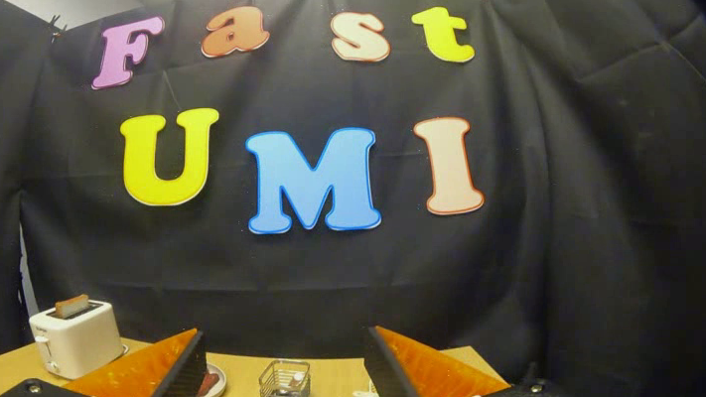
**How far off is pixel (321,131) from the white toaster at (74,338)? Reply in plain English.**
approx 79.1 centimetres

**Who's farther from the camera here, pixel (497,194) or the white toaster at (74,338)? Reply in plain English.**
That's pixel (497,194).

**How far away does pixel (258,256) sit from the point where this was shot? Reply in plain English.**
Somewhere near 75.7 centimetres.

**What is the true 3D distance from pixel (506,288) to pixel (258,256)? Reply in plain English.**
roughly 66.7 centimetres

